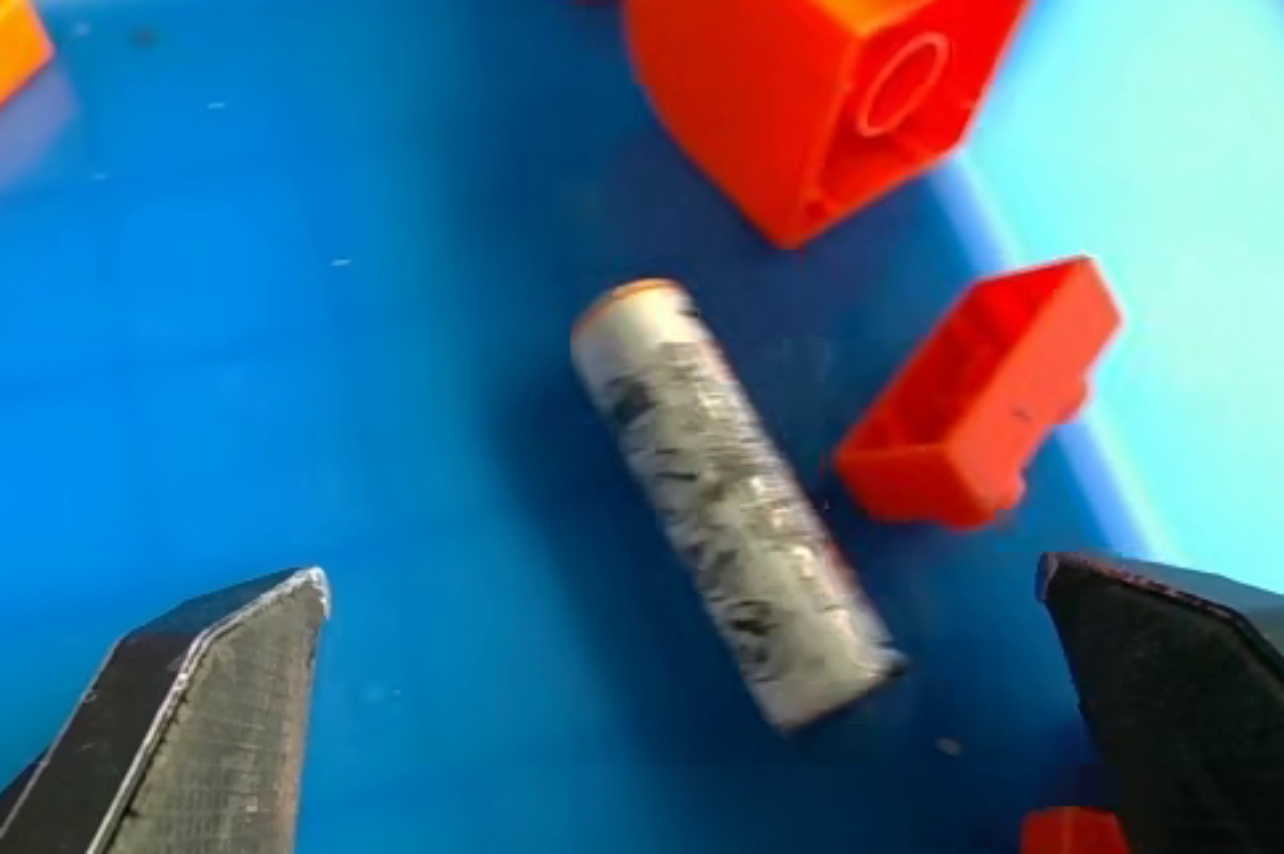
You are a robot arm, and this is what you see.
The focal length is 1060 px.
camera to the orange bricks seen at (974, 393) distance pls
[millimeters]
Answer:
It's roughly 108 mm from the lens.
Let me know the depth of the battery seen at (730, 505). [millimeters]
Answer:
Looks like 106 mm.
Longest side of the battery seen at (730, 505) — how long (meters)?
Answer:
About 0.051 m.
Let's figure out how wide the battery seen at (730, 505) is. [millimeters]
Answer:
15 mm or so.
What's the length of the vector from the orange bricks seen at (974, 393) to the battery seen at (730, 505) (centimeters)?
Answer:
roughly 2.8 cm
